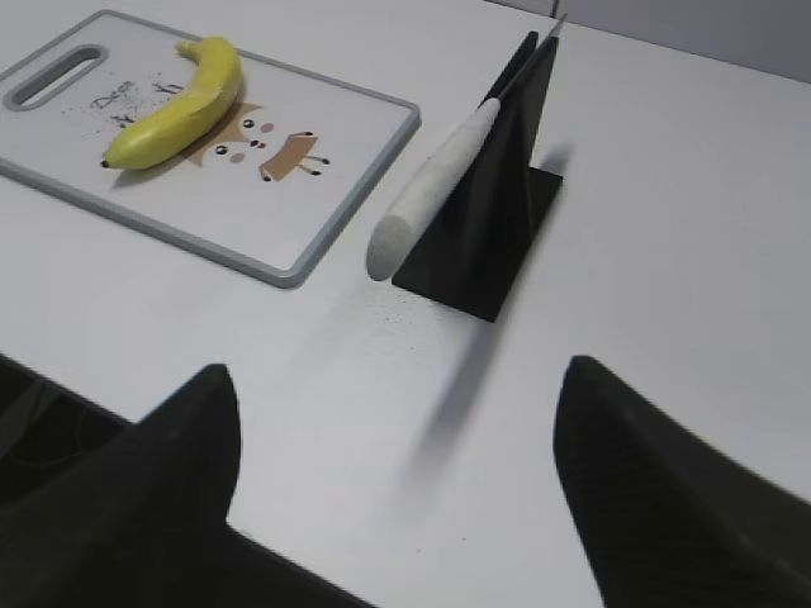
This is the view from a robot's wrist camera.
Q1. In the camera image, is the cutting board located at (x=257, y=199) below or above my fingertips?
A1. above

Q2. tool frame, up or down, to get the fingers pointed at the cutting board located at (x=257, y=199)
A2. down

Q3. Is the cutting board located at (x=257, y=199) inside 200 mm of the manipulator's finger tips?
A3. nope

